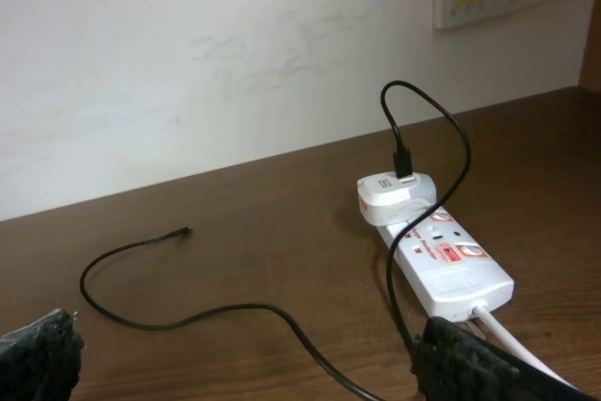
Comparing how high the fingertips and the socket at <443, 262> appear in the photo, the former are lower.
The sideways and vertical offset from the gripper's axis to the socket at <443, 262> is 0.157 meters to the right and 0.098 meters down.
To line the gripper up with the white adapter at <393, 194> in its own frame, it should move 0.133 meters to the right and 0.066 meters down.
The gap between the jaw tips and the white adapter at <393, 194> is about 0.284 meters.
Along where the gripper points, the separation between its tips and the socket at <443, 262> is 0.175 meters.
